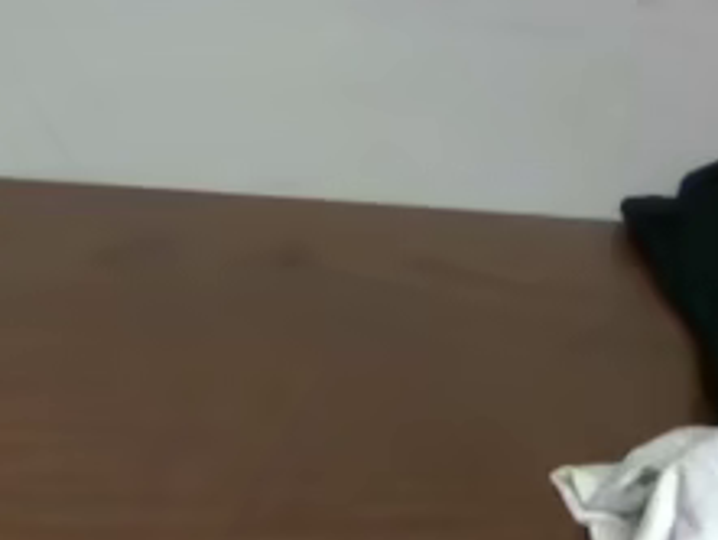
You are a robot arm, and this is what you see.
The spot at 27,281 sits 48.9 cm from the camera.
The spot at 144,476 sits 37.8 cm from the camera.
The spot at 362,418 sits 44.1 cm from the camera.
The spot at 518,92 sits 62.6 cm from the camera.
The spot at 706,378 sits 52.4 cm from the camera.
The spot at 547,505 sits 41.3 cm from the camera.
